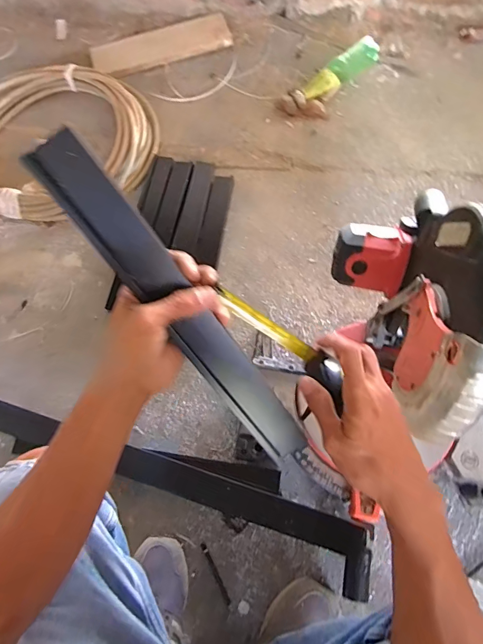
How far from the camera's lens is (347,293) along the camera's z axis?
0.83 m

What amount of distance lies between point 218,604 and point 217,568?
0.05 m

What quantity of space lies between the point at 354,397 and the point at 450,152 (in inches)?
31.43

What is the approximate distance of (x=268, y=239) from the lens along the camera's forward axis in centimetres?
87.7

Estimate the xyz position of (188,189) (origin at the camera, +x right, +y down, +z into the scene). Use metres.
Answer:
(-0.117, -0.293, 0.903)

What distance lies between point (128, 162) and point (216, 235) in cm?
25.9

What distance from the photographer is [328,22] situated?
3.531 ft

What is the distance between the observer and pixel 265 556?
2.229 ft

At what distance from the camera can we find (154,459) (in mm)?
718

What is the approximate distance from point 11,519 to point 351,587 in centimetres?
51.6

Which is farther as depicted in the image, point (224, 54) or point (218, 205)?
point (224, 54)

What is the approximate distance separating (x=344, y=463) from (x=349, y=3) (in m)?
1.15

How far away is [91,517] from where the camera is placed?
0.37 m

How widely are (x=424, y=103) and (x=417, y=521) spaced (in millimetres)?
964

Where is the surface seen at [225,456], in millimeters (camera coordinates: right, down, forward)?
(-28, 241, 737)

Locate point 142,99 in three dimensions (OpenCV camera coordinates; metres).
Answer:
(-0.233, -0.524, 0.966)

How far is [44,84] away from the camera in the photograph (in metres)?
1.00

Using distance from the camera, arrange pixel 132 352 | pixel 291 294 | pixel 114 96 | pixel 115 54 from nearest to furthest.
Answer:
pixel 132 352 < pixel 291 294 < pixel 114 96 < pixel 115 54

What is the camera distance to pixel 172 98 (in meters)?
0.99

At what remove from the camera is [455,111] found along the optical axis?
94.0 cm

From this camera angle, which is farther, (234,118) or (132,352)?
(234,118)

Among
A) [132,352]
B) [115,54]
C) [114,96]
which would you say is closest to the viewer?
[132,352]

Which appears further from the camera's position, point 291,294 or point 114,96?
point 114,96
